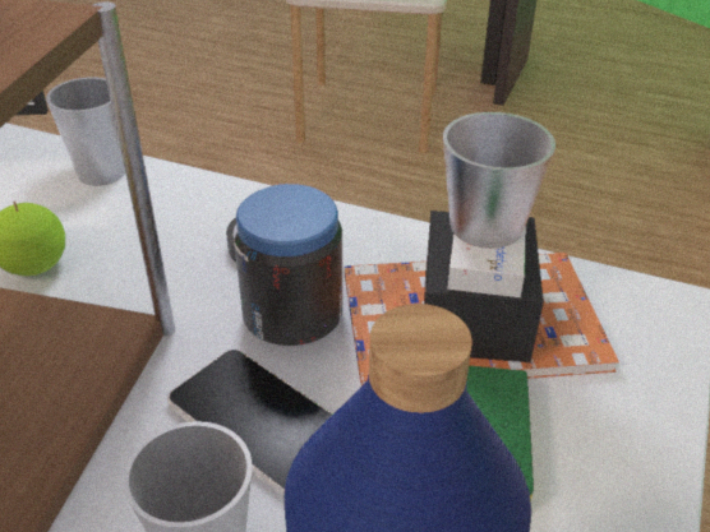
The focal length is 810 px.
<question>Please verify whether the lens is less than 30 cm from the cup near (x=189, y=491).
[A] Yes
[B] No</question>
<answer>[B]</answer>
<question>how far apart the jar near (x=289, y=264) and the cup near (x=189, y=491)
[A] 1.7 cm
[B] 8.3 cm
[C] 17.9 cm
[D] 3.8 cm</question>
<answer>[C]</answer>
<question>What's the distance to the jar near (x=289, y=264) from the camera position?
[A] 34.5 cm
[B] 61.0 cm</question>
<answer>[B]</answer>
